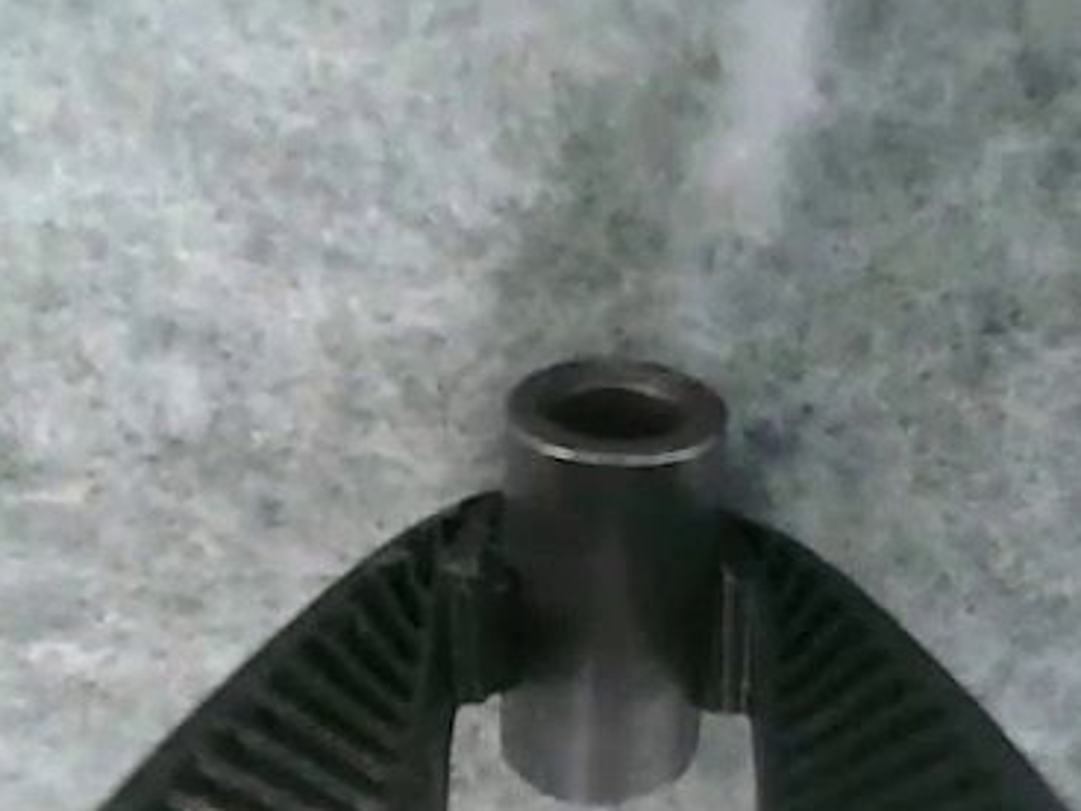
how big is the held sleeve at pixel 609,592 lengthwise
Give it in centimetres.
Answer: 3.9 cm
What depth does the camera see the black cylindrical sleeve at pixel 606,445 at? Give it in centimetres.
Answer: 10.6 cm
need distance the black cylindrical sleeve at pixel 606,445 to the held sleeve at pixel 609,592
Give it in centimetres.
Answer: 1.3 cm
